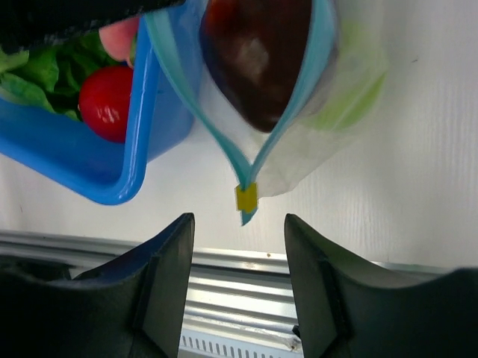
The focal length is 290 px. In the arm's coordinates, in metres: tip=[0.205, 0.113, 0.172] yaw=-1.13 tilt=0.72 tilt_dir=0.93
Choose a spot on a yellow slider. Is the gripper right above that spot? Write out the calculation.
Yellow slider: pixel (246, 196)
Going straight down, the gripper lands at: (245, 213)
Offset right in the picture ≈ 0.000 m
Offset up in the picture ≈ 0.010 m
Picture right, in the arm's axes = (cos(yaw), sin(yaw)) = (cos(-1.13), sin(-1.13)) = (0.427, -0.904)
Picture up, in the arm's axes = (-sin(yaw), cos(yaw)) = (0.904, 0.427)
Move = offset right × picture right + offset up × picture up = 0.000 × (0.427, -0.904) + 0.010 × (0.904, 0.427) = (0.009, 0.004) m
Target = tip + move = (0.205, 0.113) + (0.009, 0.004) = (0.214, 0.117) m
Distance to move = √(0.009² + 0.004²) = 0.010 m
Lined up (within 0.02 m)? 0.010 < 0.02, so yes
